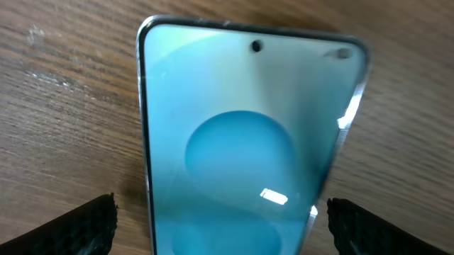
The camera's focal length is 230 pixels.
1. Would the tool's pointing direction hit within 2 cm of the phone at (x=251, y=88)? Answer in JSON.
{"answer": false}
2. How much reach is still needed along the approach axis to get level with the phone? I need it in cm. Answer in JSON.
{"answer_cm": 0.6}
